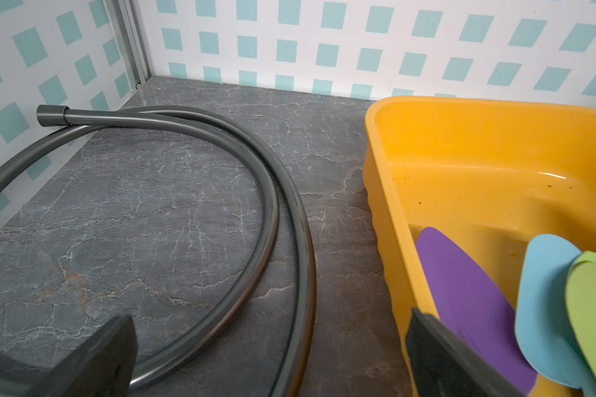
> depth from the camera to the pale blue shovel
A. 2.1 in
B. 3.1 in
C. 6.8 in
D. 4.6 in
C
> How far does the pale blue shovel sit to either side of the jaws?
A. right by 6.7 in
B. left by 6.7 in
A
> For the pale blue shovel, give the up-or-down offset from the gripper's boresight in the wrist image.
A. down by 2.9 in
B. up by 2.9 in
A
